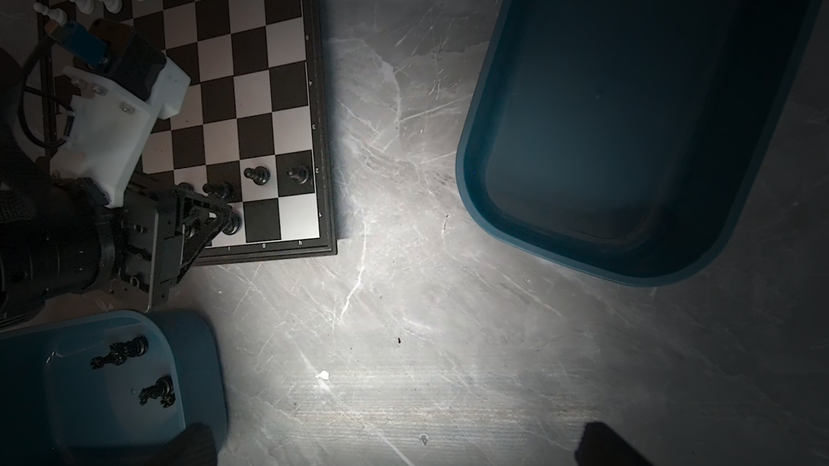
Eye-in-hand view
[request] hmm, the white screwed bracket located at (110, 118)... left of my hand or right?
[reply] left
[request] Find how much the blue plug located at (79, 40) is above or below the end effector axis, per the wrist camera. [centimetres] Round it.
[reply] up 8 centimetres
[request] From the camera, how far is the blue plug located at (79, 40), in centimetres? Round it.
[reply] approximately 19 centimetres
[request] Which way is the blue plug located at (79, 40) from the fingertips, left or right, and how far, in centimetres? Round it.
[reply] left 16 centimetres
